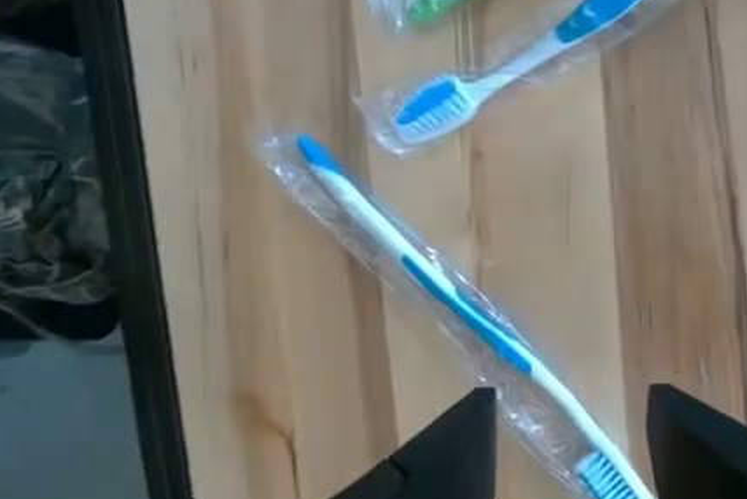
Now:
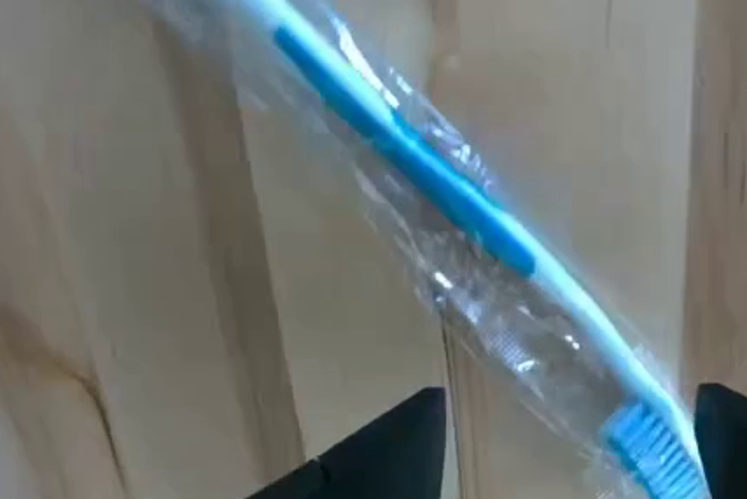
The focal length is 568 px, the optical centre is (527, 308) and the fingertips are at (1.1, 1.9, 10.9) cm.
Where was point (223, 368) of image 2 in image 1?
[360, 432]
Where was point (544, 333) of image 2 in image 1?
[542, 409]
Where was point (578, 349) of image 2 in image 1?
[561, 420]
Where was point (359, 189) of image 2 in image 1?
[439, 330]
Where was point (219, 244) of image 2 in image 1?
[365, 360]
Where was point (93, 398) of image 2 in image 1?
[289, 448]
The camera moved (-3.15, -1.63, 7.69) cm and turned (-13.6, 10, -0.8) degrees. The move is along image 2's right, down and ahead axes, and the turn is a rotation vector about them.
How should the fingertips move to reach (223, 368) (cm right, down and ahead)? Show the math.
Match in image 1: (360, 432)
Lens distortion: small
Corrected for the turn = (360, 432) rotated by (13.6, -10, 0.8) degrees = (249, 296)
Parallax in y = 296 - 368 = -72 px
Pixels from centre = 296 - 308 = -12 px
Depth = (focal length * move down - pixels from centre * move ahead) / parallax = (568 * (-1.63) - (-12) * 7.69) / (-72) = (-925.84 - (-92.28)) / (-72) = -833.56 / (-72) = 11.6 cm
Right of the camera = (x - centre x) * depth / focal length = (223 - 527) * 11.6 / 568 = -6.2 cm
Down from the camera = (y - centre y) * depth / focal length = (368 - 308) * 11.6 / 568 = 1.2 cm
Offset = (right, down, depth) - fingertips = (-6.2, 1.2, 11.6) - (1.1, 1.9, 10.9) = (-7.3, -0.7, 0.7) cm
Between the fingers? no
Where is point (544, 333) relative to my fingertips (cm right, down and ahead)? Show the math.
Match in image 1: (542, 409)
Lens distortion: small
Corrected for the turn = (542, 409) rotated by (13.6, -10, 0.8) degrees = (442, 273)
Parallax in x = 442 - 544 = -102 px
Pixels from centre = 442 - 527 = -85 px
Depth = (focal length * move right - pixels from centre * move ahead) / parallax = (568 * (-3.15) - (-85) * 7.69) / (-102) = (-1789.2 - (-653.65)) / (-102) = -1135.55 / (-102) = 11.1 cm
Right of the camera = (x - centre x) * depth / focal length = (544 - 527) * 11.1 / 568 = 0.3 cm
Down from the camera = (y - centre y) * depth / focal length = (333 - 308) * 11.1 / 568 = 0.5 cm
Offset = (right, down, depth) - fingertips = (0.3, 0.5, 11.1) - (1.1, 1.9, 10.9) = (-0.8, -1.4, 0.2) cm
Between the fingers? maybe
